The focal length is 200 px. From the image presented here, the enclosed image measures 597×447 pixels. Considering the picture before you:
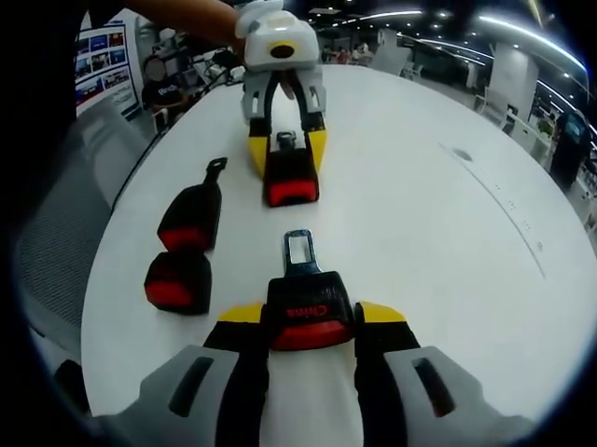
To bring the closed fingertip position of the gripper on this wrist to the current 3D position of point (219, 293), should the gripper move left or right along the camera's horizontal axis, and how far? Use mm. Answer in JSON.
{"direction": "left", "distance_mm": 68}

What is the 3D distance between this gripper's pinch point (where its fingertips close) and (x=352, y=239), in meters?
0.068

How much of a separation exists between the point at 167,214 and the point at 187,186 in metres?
0.091

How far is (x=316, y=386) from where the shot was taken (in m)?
0.088

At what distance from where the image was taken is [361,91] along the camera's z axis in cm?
50.0

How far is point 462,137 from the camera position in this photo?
31.4 cm

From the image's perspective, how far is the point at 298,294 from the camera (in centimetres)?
11.2

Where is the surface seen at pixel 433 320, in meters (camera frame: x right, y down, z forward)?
(0.094, 0.073, 0.108)

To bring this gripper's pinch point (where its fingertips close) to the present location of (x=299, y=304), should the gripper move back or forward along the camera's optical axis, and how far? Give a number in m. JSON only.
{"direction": "back", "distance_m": 0.020}

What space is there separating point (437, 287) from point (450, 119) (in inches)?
20.79

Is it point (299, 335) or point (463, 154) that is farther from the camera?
point (463, 154)

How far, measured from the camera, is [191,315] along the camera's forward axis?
0.119 m

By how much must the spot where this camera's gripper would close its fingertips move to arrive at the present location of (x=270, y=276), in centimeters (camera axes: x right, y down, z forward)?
(-3.0, -2.0, 1.7)

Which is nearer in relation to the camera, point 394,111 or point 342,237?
point 342,237

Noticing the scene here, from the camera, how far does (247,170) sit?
235 mm

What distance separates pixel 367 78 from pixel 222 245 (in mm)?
950

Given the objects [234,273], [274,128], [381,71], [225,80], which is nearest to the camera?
[234,273]

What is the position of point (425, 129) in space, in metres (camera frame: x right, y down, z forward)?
(0.251, -0.188, 0.323)

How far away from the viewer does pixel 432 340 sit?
0.098m

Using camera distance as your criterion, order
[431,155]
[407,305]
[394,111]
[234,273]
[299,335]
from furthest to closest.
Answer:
[394,111] → [431,155] → [234,273] → [407,305] → [299,335]

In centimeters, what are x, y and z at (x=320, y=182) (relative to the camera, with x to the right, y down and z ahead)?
(1.7, -4.1, 21.1)

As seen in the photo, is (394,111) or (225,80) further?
(225,80)

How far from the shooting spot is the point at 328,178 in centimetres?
21.7

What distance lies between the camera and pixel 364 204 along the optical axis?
188 mm

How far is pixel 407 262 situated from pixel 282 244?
104 millimetres

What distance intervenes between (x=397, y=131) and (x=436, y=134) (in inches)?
3.89

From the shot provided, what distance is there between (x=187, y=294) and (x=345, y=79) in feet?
2.913
